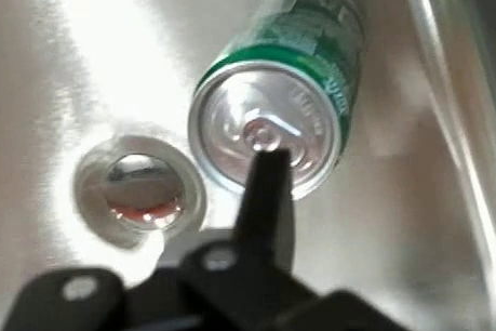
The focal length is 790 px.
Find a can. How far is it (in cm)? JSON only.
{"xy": [310, 36], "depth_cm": 28.2}
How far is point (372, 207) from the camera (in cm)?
35.5
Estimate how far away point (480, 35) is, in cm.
32.4
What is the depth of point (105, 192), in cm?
37.4
